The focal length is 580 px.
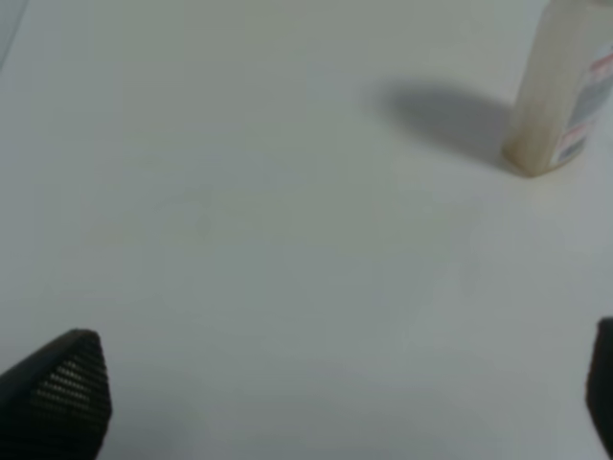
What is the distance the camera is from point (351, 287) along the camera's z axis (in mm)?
354

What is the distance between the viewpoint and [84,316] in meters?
0.346

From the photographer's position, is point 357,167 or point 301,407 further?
point 357,167

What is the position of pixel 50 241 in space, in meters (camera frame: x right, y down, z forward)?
(-0.170, 0.005, 0.382)

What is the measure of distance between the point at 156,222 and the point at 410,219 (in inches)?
6.68

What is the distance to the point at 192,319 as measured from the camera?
0.342 metres

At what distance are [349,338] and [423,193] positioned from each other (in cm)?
12.6

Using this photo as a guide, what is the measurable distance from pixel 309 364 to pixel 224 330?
0.178ft

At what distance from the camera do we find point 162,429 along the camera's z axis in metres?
0.301

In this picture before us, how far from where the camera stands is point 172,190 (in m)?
0.408

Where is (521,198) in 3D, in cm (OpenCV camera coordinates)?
(14.1, -2.3, 39.4)

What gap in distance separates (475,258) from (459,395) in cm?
9.4

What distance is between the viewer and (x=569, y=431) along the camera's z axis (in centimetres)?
29.4

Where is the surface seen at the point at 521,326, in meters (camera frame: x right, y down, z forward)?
(0.119, 0.053, 0.333)

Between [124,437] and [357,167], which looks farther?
[357,167]

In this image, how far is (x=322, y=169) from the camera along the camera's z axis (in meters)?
0.418

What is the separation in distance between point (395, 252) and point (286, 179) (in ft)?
0.317

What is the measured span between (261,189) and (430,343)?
0.159 metres

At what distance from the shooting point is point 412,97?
1.534 feet

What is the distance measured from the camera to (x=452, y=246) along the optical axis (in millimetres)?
373
